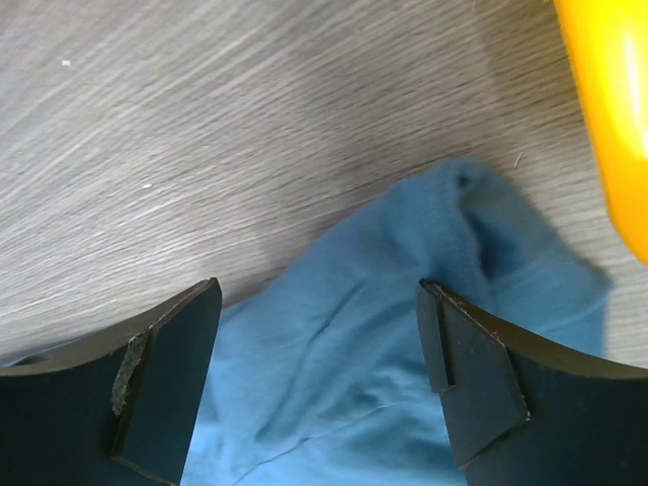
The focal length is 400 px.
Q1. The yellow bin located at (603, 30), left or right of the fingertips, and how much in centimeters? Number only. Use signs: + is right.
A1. 4.6

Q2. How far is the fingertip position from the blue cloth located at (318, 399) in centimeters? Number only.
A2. 7.1

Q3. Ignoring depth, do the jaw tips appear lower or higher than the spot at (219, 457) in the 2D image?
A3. higher

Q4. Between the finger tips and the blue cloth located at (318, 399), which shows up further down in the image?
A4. the blue cloth located at (318, 399)

